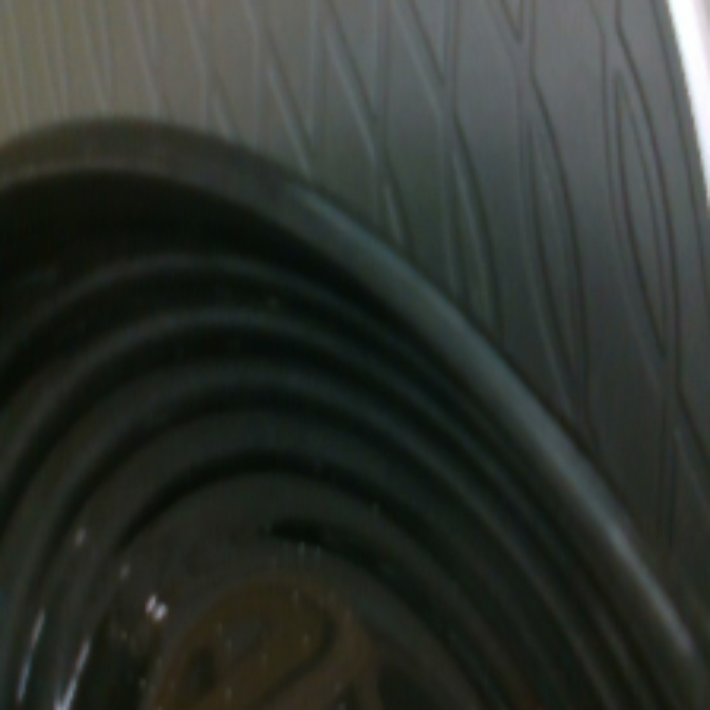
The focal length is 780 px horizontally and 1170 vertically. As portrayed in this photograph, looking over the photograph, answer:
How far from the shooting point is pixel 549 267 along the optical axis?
9.2 cm

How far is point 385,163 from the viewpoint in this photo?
0.333 ft

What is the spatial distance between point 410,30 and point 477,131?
0.50 inches

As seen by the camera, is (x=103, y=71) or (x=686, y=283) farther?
(x=103, y=71)

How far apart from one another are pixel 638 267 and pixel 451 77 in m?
0.028

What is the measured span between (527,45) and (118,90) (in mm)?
63

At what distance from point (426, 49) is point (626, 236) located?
0.029 metres

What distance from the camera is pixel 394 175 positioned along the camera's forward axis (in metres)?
0.101

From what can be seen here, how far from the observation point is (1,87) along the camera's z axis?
0.132 meters

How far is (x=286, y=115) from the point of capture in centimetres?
10.8

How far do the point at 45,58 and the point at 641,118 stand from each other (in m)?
0.093

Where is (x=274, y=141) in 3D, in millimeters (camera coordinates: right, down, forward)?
(-13, -20, 109)

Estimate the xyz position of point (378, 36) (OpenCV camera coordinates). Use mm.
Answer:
(2, -28, 102)

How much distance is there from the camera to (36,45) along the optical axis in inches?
5.05

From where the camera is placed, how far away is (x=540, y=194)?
0.094m

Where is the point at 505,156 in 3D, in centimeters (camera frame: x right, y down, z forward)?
(1.7, -1.6, 9.5)

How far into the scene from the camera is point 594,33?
0.295 ft

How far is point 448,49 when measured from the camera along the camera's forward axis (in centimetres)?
9.8
